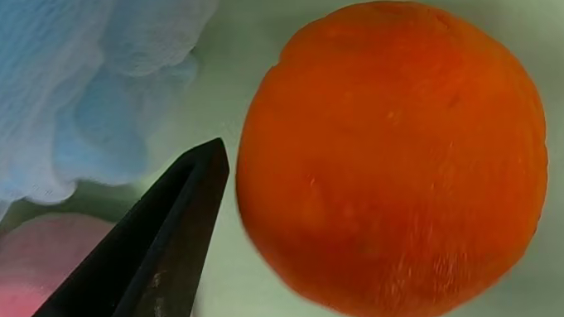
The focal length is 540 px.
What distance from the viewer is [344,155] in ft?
0.34

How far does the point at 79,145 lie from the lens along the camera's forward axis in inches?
5.35

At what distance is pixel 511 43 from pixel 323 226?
0.09 m

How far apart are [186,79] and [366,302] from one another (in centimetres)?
10.9

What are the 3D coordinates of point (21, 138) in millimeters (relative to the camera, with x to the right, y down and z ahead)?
(-51, -4, 120)

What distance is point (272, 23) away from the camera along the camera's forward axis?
17.7 centimetres

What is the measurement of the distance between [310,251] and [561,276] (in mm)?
108

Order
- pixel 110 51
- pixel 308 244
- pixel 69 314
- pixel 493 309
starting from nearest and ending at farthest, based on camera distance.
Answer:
pixel 69 314 < pixel 308 244 < pixel 110 51 < pixel 493 309

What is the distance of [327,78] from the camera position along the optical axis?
0.11 m

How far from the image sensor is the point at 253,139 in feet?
0.38

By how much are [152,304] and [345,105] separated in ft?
0.16

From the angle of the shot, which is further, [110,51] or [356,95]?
[110,51]

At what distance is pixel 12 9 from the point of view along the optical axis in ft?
0.34

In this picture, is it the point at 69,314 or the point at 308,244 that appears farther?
the point at 308,244

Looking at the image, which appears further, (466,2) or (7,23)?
(466,2)

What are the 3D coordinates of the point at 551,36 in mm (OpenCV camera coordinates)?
(78, -36, 147)

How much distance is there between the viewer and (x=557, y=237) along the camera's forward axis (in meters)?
0.16

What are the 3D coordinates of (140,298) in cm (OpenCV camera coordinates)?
(-2.1, 2.1, 8.6)

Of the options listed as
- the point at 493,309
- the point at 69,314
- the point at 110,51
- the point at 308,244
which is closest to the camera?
the point at 69,314

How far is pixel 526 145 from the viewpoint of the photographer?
0.10m

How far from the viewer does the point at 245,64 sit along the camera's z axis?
0.18 meters

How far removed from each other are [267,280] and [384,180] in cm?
11.8
